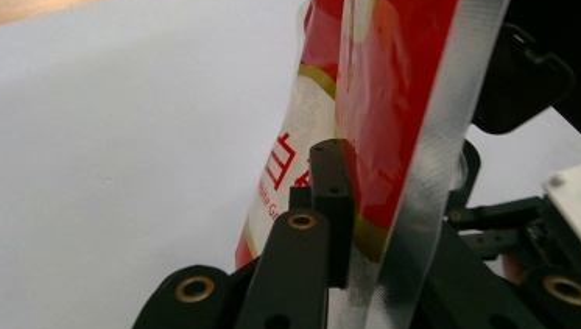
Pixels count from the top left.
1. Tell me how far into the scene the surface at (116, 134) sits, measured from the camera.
approximately 27.2cm
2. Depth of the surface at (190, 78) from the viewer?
approximately 31.6cm
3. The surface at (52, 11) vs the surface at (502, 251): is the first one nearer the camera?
no
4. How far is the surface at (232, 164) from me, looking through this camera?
approximately 29.1cm
